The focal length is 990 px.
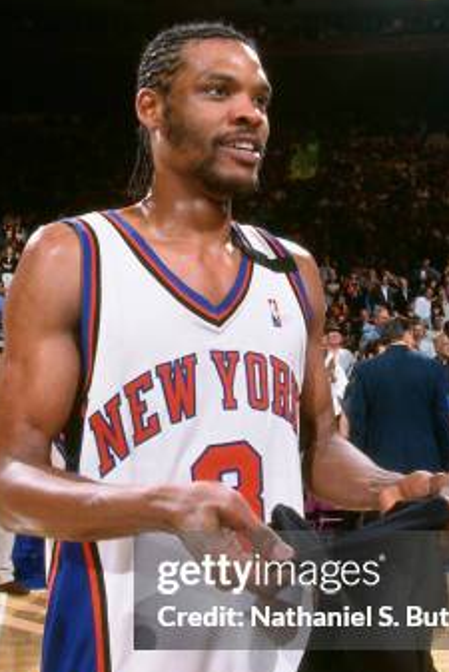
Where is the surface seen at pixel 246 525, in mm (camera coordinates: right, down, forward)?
(24, 206, 1061)

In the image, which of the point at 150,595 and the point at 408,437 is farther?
the point at 408,437

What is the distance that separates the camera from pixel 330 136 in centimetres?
1993

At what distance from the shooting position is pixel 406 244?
1631cm

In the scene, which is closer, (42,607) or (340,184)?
(42,607)

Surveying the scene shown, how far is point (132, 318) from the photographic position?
1404 millimetres

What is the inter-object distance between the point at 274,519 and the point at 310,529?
47mm

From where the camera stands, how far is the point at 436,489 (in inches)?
49.9

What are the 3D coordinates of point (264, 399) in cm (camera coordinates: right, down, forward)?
(6, 10, 147)

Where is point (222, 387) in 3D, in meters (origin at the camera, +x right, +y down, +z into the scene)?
(0.00, 0.08, 1.44)

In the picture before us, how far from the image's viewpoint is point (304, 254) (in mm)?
1712

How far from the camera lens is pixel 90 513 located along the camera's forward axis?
118 cm

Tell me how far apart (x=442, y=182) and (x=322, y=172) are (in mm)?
2211

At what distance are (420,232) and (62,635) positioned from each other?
1575 cm

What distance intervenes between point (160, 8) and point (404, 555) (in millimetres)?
19210

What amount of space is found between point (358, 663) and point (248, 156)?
73 cm

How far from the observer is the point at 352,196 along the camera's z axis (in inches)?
699

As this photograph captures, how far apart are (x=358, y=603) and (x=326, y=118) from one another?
20.6 metres

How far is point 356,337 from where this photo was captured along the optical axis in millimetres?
11830

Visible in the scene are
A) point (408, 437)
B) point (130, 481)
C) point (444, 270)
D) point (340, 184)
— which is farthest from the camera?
point (340, 184)

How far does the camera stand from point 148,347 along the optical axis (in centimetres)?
141

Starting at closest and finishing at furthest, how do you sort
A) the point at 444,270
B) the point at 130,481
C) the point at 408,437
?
the point at 130,481 → the point at 408,437 → the point at 444,270

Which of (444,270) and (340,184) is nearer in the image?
(444,270)
